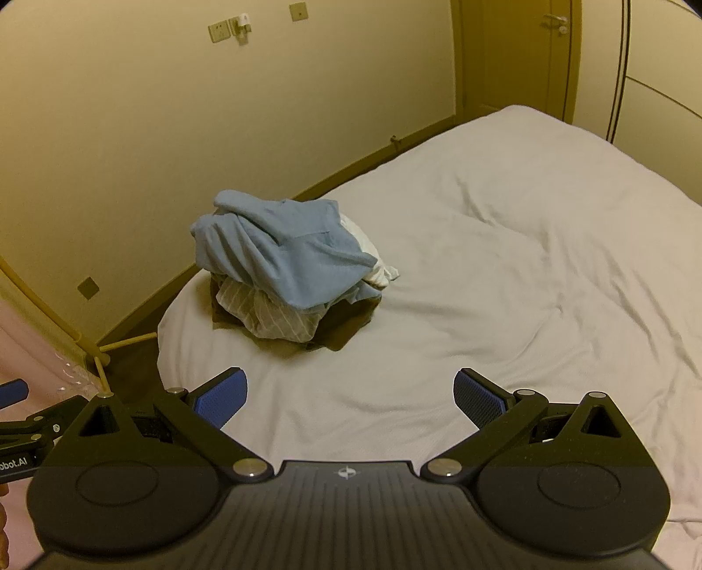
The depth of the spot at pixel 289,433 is 422 mm.
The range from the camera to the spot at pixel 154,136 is 1020 mm.
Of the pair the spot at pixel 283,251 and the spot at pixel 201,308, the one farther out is the spot at pixel 201,308.
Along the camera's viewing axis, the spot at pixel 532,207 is 584 mm out.
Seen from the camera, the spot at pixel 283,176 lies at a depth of 1525 mm.
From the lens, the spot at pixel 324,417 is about 428 mm away.
